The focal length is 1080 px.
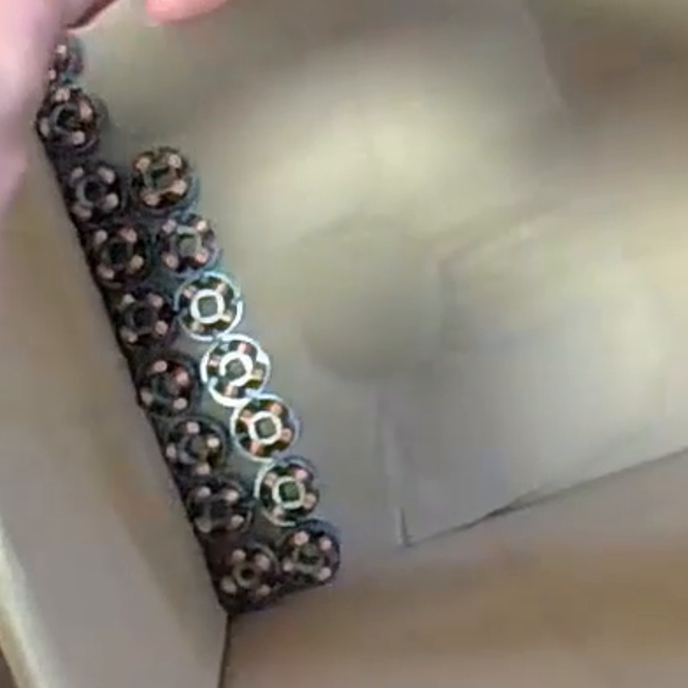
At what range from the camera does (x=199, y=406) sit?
0.484 m

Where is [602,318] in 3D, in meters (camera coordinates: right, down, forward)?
(0.117, -0.010, 0.518)

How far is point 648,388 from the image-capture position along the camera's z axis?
0.521 metres

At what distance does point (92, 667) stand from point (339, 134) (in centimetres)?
33.1

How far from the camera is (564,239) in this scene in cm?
51.5

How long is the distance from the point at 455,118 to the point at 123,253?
0.531ft

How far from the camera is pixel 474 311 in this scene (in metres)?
0.514

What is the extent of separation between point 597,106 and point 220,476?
0.233 m

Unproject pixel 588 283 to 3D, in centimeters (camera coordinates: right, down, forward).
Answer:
(11.0, -2.6, 51.7)

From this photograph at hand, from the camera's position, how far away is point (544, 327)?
516 millimetres

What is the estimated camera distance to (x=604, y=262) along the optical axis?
0.516 meters

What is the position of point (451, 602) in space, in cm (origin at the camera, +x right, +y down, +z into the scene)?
(3.9, 9.5, 39.7)

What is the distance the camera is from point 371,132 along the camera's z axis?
20.16 inches

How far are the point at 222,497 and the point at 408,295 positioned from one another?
128 millimetres

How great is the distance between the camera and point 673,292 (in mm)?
521

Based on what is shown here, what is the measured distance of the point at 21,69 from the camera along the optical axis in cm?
18.5

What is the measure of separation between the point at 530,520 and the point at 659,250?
139 mm

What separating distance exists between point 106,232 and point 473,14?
18.7 cm
